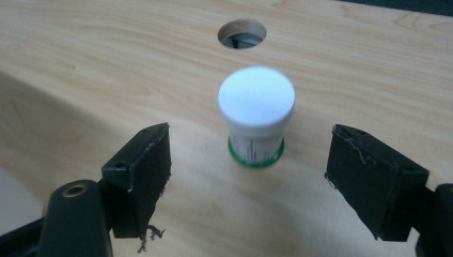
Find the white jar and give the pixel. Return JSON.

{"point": [256, 115]}

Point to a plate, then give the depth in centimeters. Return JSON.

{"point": null, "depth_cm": null}

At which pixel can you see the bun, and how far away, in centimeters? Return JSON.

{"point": null, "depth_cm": null}

